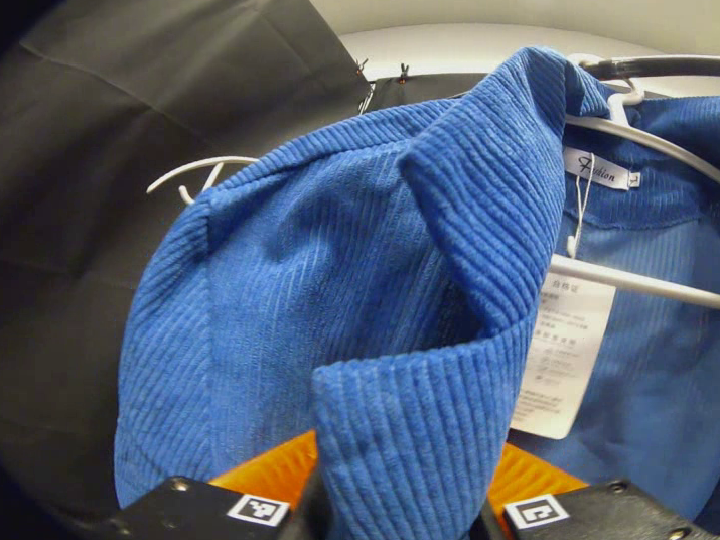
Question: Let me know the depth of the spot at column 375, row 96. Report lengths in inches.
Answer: 38.6 inches

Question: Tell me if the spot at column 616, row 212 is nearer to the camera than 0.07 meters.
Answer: no

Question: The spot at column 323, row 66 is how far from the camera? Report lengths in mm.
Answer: 784 millimeters

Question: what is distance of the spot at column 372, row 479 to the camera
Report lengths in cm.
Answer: 6.4 centimeters

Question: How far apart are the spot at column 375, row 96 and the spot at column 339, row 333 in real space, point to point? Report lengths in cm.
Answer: 111.4 centimeters

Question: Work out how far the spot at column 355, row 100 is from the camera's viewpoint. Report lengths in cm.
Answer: 96.1 centimeters

